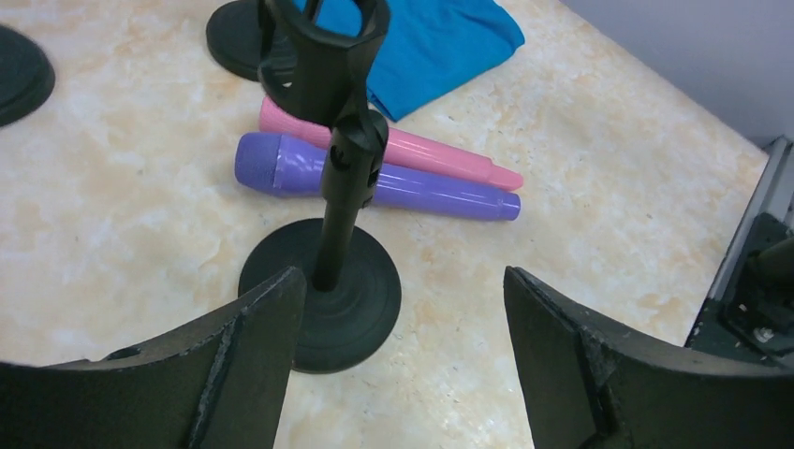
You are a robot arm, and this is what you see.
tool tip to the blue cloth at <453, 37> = 399 millimetres
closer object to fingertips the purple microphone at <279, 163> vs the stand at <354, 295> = the stand
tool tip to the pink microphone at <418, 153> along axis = 187 millimetres
